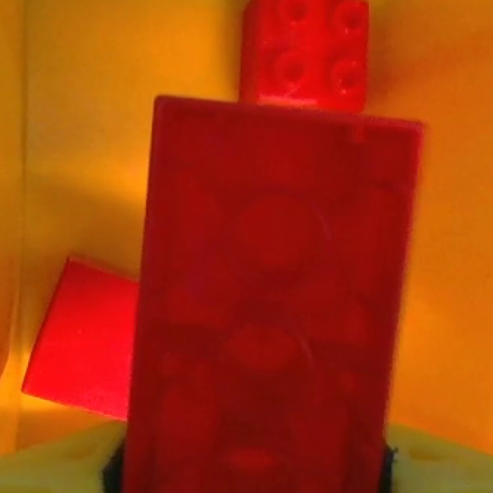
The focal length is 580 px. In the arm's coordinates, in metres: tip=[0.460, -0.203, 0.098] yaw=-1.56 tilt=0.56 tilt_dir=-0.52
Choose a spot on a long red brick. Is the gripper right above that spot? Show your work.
Long red brick: pixel (270, 329)
Going straight down, the gripper lands at: (248, 450)
Error right in the image ≈ -0.004 m
Error up in the image ≈ 0.023 m
Image right, in the arm's axes = (cos(yaw), sin(yaw)) = (cos(-1.56), sin(-1.56)) = (0.011, -1.000)
Image up, in the arm's axes = (-sin(yaw), cos(yaw)) = (1.000, 0.011)
Move = error right * image right + error up * image up = -0.004 * (0.011, -1.000) + 0.023 * (1.000, 0.011) = (0.023, 0.004) m
Target = tip + move = (0.460, -0.203) + (0.023, 0.004) = (0.483, -0.199) m
Length of the move = sqrt(0.023^2 + 0.004^2) = 0.023 m
Lined up (within 0.02 m)? 0.023 >= 0.02, so no
